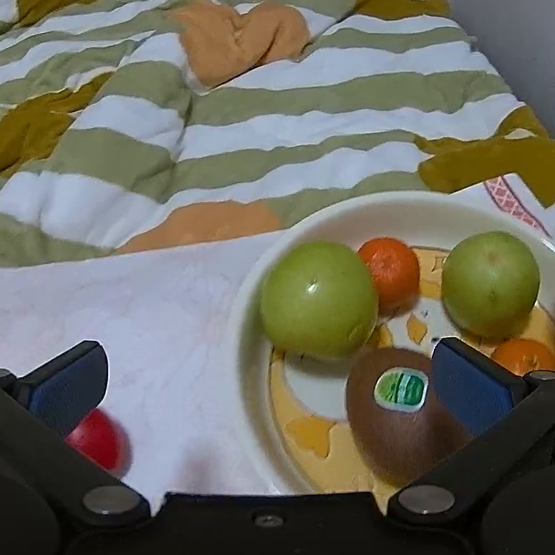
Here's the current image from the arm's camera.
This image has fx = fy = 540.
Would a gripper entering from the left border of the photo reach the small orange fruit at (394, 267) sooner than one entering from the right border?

no

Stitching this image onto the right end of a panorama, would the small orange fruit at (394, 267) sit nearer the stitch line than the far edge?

no

